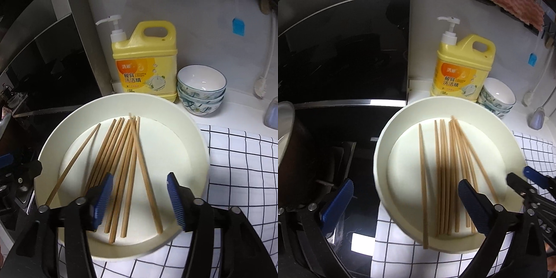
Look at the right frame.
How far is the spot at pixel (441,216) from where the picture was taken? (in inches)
7.5
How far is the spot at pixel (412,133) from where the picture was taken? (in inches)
10.9
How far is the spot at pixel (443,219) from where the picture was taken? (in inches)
7.3
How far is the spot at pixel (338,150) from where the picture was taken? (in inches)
10.2
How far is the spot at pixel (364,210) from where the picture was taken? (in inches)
7.9
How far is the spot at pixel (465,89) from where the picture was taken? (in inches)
12.0
